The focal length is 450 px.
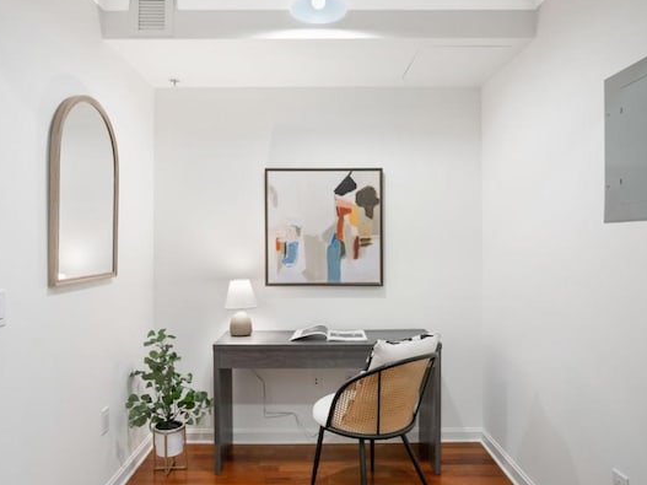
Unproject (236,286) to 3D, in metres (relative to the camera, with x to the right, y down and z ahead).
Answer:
(-0.54, 0.28, 2.79)

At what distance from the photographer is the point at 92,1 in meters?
2.17

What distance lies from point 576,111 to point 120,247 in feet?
7.69

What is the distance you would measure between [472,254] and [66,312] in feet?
7.88

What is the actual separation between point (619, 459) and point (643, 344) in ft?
1.53

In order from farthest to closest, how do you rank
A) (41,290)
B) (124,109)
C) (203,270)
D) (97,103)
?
1. (203,270)
2. (124,109)
3. (97,103)
4. (41,290)

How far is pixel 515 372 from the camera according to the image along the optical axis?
2532mm

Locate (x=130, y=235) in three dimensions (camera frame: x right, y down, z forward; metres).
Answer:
(-1.14, -0.04, 2.64)

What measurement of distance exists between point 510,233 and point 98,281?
224 cm

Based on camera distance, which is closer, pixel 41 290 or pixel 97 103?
pixel 41 290

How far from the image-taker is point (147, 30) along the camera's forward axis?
2.28 meters

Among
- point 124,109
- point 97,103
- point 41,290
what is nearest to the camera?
point 41,290

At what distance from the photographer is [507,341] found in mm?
2641

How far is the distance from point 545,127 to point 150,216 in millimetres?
2366

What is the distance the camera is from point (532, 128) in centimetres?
233

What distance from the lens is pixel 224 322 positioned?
3.03 metres

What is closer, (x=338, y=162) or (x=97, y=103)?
(x=97, y=103)

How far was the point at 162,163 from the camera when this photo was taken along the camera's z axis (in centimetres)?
302

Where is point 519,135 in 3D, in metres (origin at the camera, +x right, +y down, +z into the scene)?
(1.07, -0.58, 2.47)

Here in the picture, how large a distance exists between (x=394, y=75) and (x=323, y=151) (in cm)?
65

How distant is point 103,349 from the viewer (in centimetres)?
226

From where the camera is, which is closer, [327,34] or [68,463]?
[68,463]

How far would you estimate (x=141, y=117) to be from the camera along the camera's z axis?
2794mm
